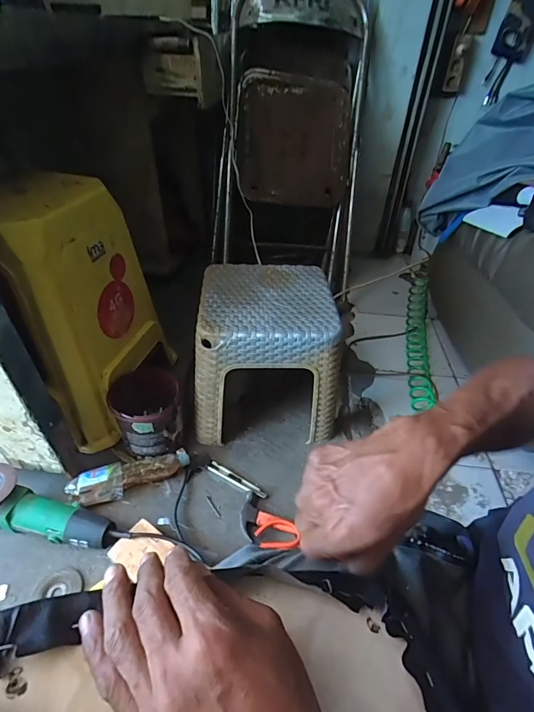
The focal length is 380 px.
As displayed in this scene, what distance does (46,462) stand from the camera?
0.700 metres

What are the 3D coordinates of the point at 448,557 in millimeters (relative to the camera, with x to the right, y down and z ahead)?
(190, 212, 403)

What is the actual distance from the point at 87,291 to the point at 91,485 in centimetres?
35.4

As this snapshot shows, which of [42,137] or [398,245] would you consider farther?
[398,245]

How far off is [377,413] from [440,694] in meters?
0.671

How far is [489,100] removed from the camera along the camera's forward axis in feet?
5.001

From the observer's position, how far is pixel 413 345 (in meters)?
1.114

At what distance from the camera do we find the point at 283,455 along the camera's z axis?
0.836 meters

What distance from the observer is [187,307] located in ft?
4.142

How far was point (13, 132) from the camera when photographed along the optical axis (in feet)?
3.104

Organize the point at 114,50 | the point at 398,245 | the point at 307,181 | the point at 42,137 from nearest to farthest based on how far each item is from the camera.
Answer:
the point at 114,50 < the point at 42,137 < the point at 307,181 < the point at 398,245

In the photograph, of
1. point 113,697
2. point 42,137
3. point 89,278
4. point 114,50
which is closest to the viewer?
point 113,697

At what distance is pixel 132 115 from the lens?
3.130 ft

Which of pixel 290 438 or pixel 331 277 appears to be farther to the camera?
pixel 331 277

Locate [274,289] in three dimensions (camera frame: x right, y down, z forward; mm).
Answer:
(17, -143, 819)

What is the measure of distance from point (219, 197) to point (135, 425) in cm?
75.4

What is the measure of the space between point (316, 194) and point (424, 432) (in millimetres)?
1043

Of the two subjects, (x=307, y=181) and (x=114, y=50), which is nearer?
(x=114, y=50)

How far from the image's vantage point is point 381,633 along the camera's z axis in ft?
1.034

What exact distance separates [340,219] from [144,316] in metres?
0.705

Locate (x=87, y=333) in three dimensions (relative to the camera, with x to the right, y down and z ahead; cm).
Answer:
(-33.1, -4.2, 70.8)

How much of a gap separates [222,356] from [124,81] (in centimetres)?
70.9

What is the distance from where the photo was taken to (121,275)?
0.780m
